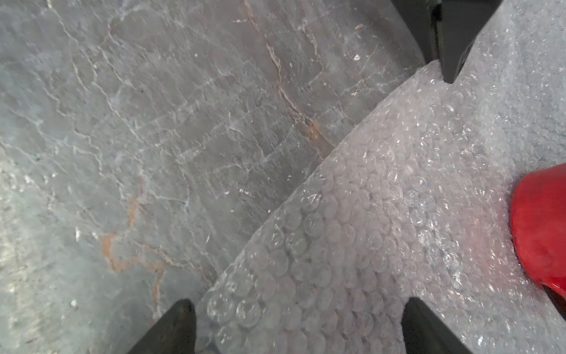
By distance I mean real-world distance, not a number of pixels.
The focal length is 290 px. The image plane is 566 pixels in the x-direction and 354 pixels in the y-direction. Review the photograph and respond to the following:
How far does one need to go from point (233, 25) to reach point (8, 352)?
0.492ft

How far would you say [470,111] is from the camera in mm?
201

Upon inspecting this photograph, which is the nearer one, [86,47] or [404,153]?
[86,47]

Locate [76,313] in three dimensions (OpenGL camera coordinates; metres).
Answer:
(-0.073, -0.045, -0.113)

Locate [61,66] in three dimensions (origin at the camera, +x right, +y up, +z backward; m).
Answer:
(-0.090, 0.042, -0.123)

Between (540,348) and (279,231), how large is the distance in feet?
0.625

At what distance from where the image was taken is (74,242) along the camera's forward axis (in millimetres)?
116

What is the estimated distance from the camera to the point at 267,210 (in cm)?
14.2

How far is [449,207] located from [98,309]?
18.5 cm

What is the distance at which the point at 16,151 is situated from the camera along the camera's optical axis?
115 millimetres

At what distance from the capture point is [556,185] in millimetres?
172

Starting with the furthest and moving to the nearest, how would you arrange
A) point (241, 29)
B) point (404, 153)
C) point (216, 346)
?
point (404, 153) > point (241, 29) > point (216, 346)

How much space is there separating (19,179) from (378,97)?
0.569 feet

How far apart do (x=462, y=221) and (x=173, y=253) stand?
16.8 centimetres

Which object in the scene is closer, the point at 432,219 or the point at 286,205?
the point at 286,205

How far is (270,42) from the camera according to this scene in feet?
0.519

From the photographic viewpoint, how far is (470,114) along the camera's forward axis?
200mm

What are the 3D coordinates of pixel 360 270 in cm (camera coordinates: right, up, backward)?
(4.1, -4.4, -15.2)

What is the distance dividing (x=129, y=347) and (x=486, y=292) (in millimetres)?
192

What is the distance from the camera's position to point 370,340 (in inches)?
5.84

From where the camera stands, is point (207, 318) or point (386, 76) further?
point (386, 76)

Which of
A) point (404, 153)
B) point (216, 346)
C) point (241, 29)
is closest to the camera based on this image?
point (216, 346)

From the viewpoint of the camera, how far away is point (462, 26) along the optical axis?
0.415 ft
